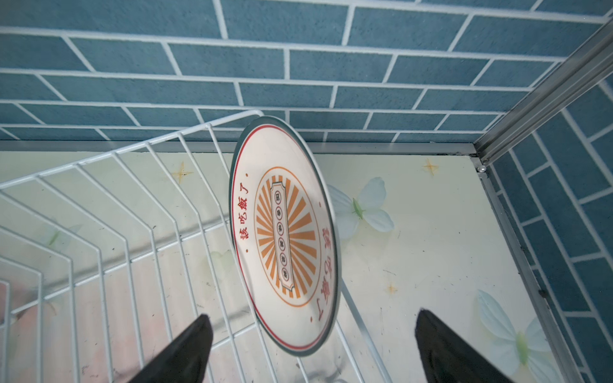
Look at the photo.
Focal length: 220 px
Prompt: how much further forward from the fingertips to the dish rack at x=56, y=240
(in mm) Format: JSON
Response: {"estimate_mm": 149}

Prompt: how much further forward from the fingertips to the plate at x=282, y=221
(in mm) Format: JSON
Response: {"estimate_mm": 87}

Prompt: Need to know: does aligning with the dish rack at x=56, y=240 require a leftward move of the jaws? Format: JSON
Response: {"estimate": true}

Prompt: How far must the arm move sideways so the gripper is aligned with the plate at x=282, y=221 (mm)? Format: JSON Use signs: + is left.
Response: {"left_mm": 22}

